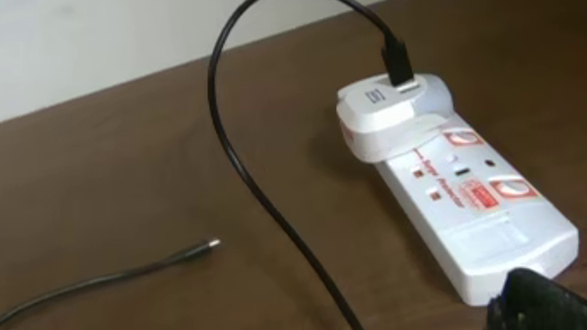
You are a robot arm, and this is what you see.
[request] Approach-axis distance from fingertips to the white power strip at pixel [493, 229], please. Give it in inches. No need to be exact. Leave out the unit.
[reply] 6
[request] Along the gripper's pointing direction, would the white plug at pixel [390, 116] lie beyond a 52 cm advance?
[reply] no
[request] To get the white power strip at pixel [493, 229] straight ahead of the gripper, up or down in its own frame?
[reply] down
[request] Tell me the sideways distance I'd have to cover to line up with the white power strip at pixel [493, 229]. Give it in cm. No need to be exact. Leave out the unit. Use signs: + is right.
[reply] 13
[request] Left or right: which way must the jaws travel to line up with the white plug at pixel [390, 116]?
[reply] right
